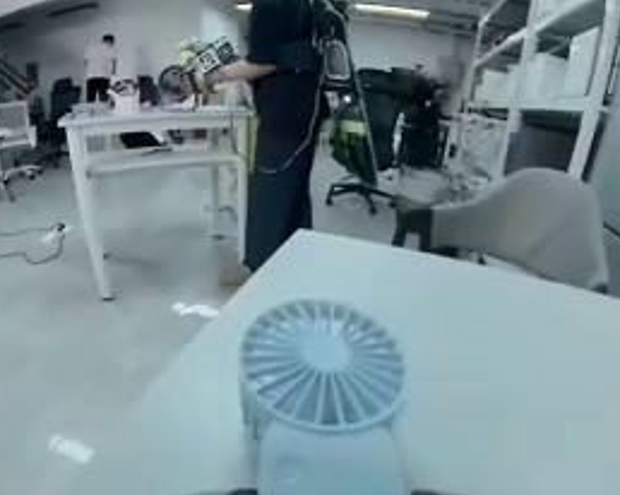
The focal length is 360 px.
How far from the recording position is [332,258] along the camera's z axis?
329 mm

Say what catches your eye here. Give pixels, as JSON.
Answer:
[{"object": "fan", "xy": [328, 460]}]

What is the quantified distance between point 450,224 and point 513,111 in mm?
1374

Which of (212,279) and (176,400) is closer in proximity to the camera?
(176,400)

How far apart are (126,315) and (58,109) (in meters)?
4.358

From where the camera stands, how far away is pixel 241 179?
5.656ft

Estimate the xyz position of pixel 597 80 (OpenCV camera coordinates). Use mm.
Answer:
(893, -572, 941)

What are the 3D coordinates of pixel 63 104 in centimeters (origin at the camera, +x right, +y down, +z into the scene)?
(-322.7, -197.2, 430.8)

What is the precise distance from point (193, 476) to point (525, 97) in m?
2.148

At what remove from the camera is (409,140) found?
17.737ft

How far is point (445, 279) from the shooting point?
0.307 m

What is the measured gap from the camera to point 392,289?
284 mm

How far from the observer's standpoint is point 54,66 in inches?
201.65

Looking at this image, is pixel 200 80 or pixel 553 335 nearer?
pixel 553 335

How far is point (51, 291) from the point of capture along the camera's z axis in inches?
64.43

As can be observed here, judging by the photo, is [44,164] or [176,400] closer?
[176,400]

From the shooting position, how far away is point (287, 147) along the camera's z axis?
149.7 centimetres

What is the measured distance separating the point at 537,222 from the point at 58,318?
1.866 metres
